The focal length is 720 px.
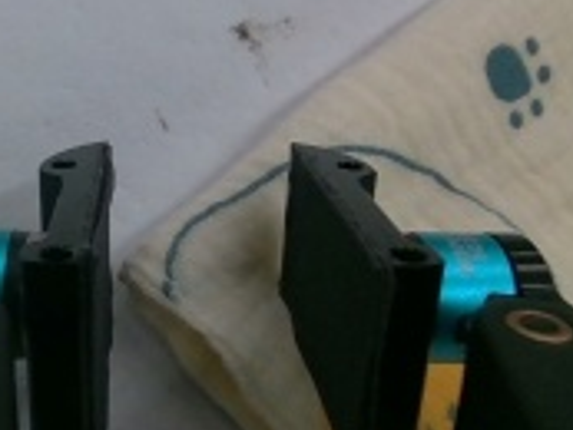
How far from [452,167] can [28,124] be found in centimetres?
6.9

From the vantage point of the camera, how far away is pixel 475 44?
0.454 ft

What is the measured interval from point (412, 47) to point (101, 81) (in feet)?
0.183

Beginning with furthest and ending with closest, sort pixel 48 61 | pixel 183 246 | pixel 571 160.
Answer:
pixel 571 160 > pixel 48 61 > pixel 183 246

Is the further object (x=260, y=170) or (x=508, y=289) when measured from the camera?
(x=260, y=170)

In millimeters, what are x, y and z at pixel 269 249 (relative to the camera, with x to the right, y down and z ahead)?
(-3, 5, 101)

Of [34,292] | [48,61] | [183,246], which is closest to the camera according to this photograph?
[34,292]

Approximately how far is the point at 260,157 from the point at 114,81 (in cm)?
2.9

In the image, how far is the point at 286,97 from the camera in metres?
0.135

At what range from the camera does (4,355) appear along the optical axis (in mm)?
61

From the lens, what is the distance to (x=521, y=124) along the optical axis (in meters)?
0.137

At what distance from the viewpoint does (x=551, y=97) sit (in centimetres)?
14.4

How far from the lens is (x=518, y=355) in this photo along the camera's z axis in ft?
0.235

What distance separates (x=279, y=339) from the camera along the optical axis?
0.096 metres

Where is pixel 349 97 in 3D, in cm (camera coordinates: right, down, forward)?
(1.0, -1.9, 12.1)

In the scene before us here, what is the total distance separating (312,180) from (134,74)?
0.050 m

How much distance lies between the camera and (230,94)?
13.1 cm

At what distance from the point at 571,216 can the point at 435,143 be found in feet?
0.089

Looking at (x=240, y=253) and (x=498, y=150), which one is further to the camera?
(x=498, y=150)

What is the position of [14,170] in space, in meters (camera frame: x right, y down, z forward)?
(-0.043, -0.007, 0.109)

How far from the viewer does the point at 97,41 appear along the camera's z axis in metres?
0.125

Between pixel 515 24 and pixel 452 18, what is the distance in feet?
0.040

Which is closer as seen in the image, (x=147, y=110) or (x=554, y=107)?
(x=147, y=110)
